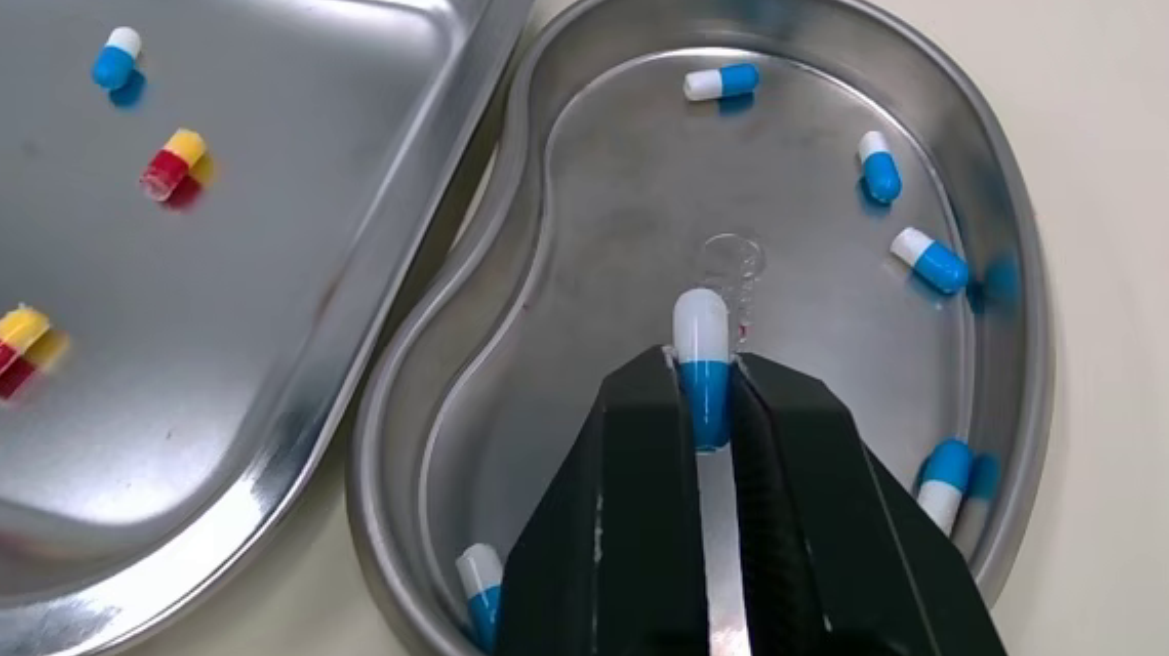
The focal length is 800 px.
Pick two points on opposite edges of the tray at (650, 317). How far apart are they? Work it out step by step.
Physical size ≈ 13.1 cm
Edge pixels: (377, 367), (1039, 247)
Size in the image = √((1039 - 377)² + (367 - 247)²) = 673 px
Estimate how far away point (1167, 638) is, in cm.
13.6
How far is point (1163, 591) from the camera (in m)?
0.140
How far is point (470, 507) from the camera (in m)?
0.145
